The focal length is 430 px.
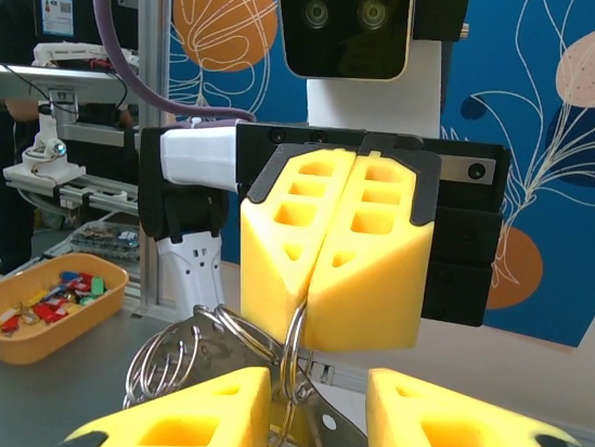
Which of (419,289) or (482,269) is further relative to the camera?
(482,269)

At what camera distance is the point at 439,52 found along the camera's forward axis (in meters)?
0.139

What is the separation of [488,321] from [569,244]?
7.37 inches

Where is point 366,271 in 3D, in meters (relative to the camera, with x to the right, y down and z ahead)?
(0.015, 0.010, 0.089)

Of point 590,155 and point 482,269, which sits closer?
point 482,269

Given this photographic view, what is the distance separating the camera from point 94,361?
69.5 centimetres

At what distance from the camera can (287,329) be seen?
8.9 centimetres

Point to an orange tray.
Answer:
(43, 319)

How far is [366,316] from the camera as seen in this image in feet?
0.302

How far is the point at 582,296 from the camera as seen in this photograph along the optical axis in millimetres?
681

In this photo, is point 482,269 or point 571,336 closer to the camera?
point 482,269

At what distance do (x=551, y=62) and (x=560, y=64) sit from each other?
1.3 cm

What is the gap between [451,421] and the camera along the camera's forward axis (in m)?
0.069

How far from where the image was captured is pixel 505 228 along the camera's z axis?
666mm

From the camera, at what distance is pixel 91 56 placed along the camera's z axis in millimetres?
781

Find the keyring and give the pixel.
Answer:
[298, 339]

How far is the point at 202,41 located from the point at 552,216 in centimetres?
60.4

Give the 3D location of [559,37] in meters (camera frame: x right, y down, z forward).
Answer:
(0.350, -0.248, 0.557)

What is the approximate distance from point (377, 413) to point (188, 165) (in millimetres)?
367
